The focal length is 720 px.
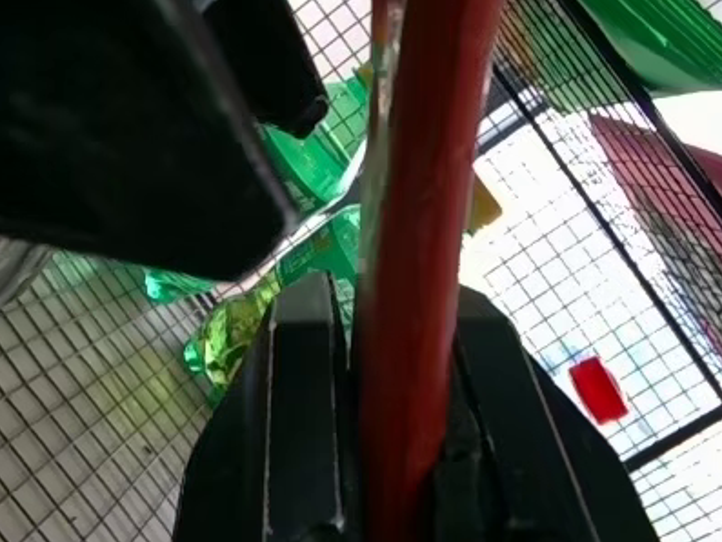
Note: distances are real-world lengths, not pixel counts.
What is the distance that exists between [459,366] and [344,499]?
20 millimetres

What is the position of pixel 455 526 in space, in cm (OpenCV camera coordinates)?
(0.8, 2.2, 6.3)

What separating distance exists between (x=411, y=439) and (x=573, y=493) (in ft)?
0.046

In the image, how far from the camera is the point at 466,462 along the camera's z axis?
0.065m

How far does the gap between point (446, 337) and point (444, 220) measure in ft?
0.033

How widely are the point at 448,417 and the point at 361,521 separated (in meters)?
0.012

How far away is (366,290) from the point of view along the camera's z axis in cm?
6.2

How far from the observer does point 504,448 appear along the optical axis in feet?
0.215

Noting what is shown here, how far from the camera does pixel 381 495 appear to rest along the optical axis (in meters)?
0.066

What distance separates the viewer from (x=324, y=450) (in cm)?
6.3

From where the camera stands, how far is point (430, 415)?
63mm

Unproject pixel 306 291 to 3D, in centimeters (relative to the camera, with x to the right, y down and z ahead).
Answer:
(-0.6, 0.2, 8.5)

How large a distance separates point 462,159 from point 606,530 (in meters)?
0.033

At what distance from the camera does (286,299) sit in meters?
0.082

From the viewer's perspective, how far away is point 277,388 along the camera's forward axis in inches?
2.72

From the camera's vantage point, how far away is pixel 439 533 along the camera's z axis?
0.063m

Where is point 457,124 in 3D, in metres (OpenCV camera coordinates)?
(0.008, -0.012, 0.057)
